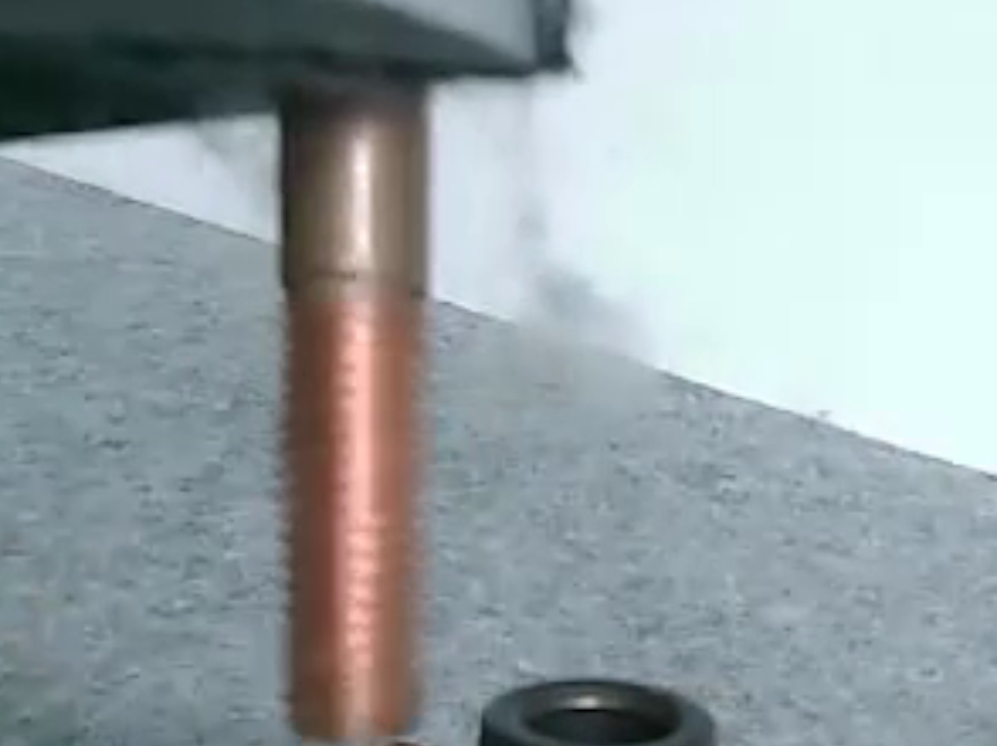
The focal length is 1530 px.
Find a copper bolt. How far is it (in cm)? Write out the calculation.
Location: (350, 147)
Opposite edges: (352, 93), (352, 740)
Size in the image = 740 - 93 = 647 px
Physical size ≈ 3.9 cm
Depth = focal length × physical size / size in the image = 1530 × 3.9 / 647 = 9.2 cm
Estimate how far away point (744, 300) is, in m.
0.510
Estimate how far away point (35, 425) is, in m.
0.449
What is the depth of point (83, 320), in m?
0.515
